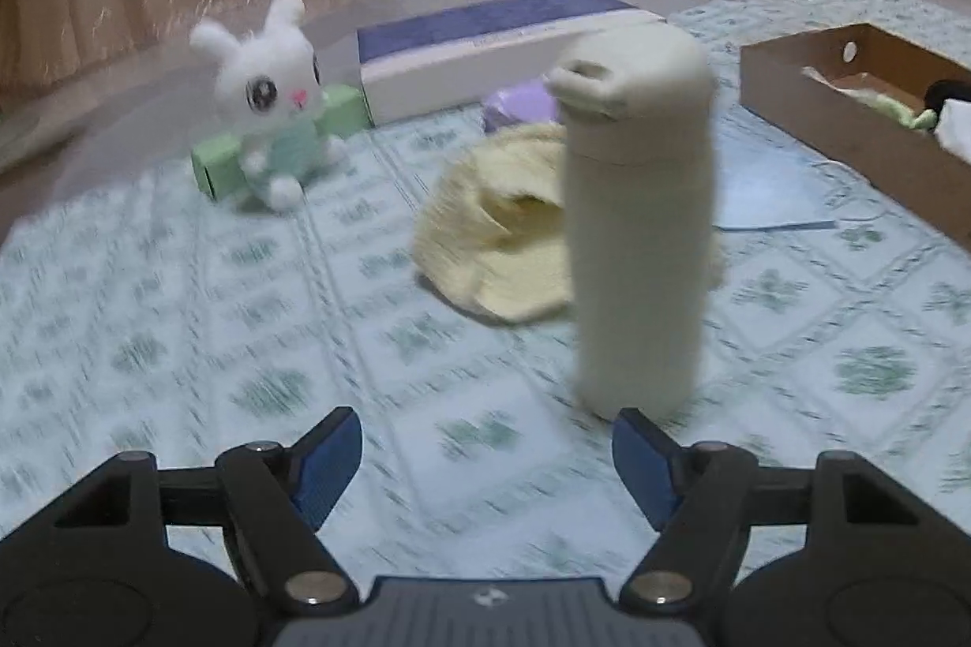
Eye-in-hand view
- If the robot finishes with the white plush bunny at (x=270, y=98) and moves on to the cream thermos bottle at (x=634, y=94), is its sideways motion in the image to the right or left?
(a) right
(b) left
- a
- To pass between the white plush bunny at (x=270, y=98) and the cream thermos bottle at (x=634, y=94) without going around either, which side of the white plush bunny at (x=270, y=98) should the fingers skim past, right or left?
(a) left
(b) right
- b
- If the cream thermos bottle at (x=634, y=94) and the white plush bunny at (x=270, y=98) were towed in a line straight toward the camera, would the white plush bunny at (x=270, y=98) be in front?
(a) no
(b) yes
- a
